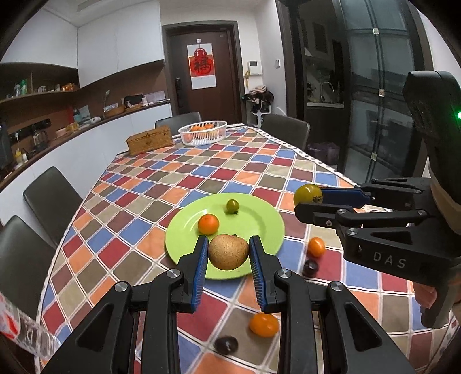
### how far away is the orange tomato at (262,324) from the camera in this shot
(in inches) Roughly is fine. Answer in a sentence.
The z-distance from the camera to the orange tomato at (262,324) is 7 inches.

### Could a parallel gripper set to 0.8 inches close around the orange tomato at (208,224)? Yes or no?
no

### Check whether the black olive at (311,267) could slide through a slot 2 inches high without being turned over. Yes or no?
yes

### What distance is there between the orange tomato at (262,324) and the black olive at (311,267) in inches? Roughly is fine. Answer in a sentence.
As the crow flies, the orange tomato at (262,324) to the black olive at (311,267) is 5 inches.

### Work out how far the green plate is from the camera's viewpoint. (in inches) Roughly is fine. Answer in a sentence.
The camera sees the green plate at a depth of 14 inches.

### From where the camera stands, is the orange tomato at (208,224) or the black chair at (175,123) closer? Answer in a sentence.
The orange tomato at (208,224) and the black chair at (175,123) differ in depth, and the closer of them is the orange tomato.

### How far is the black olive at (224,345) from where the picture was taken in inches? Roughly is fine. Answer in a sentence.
The camera is separated from the black olive at (224,345) by 6 inches.

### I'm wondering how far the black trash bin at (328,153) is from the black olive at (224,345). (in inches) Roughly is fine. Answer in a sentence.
The black trash bin at (328,153) lies at a distance from the black olive at (224,345) of about 96 inches.

